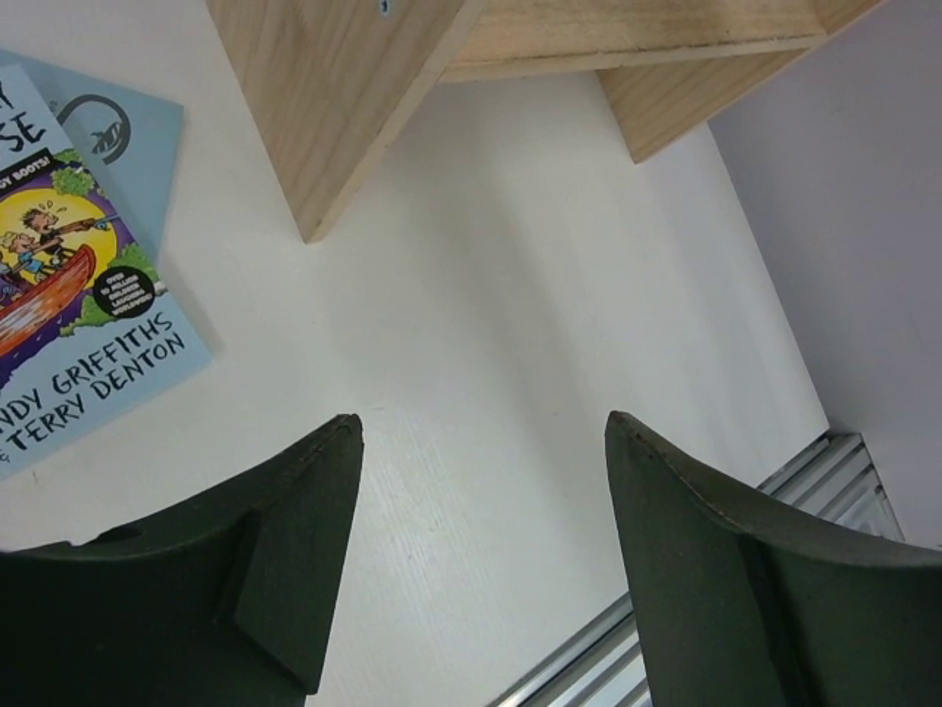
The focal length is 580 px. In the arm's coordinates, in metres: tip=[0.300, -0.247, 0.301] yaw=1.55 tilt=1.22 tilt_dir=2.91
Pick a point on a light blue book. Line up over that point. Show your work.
Light blue book: at (96, 338)
Spot straight below the gripper: (279, 488)
Gap right in the image ≈ -0.118 m
Gap up in the image ≈ 0.079 m
Image right, in the arm's axes = (cos(yaw), sin(yaw)) = (cos(1.55), sin(1.55)) = (0.021, 1.000)
Image up, in the arm's axes = (-sin(yaw), cos(yaw)) = (-1.000, 0.021)
Move = gap right × image right + gap up × image up = -0.118 × (0.021, 1.000) + 0.079 × (-1.000, 0.021) = (-0.081, -0.116) m
New position = tip + move = (0.300, -0.247) + (-0.081, -0.116) = (0.219, -0.363) m
Length of the move = √((-0.081)² + (-0.116)²) = 0.141 m
Lined up before moving (within 0.02 m)? 0.141 ≥ 0.02, so no
